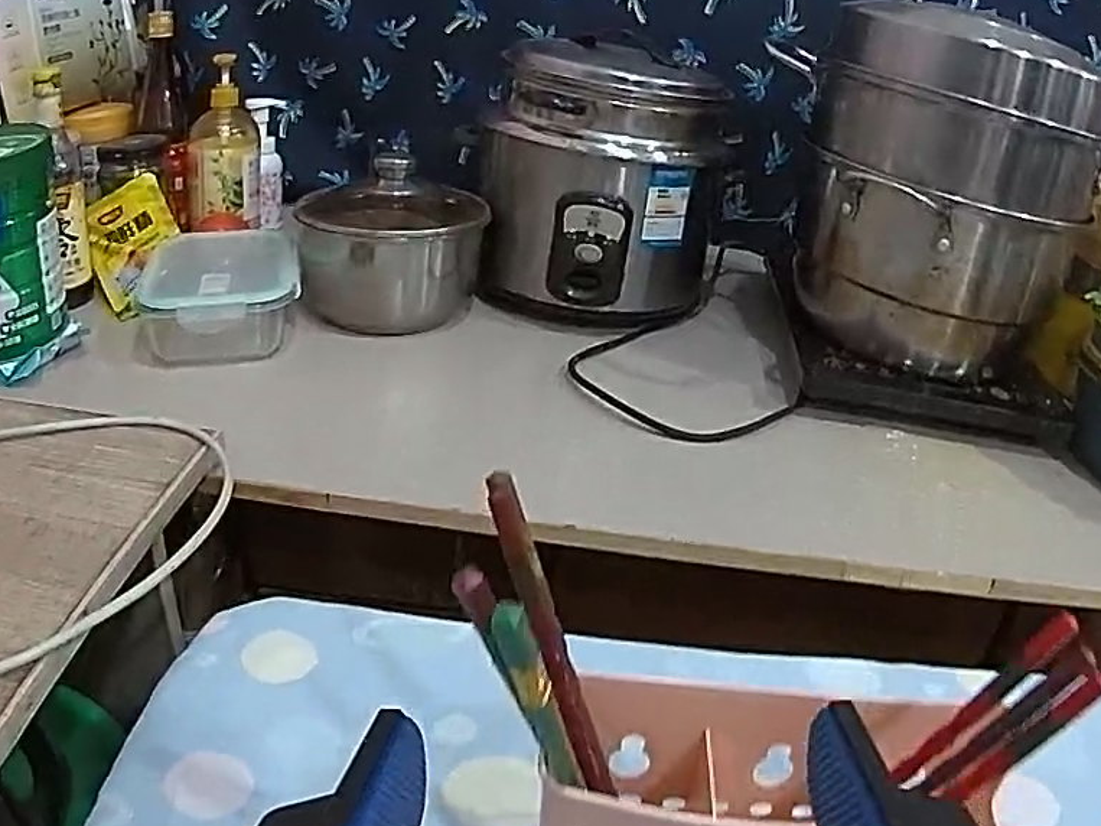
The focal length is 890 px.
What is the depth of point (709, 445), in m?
0.705
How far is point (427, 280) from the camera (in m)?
0.790
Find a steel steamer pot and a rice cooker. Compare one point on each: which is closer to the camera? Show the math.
Steel steamer pot: at (957, 135), depth ≈ 64.4 cm
Rice cooker: at (605, 155), depth ≈ 75.9 cm
Depths: 64.4 < 75.9
Answer: steel steamer pot
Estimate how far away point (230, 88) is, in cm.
83.4
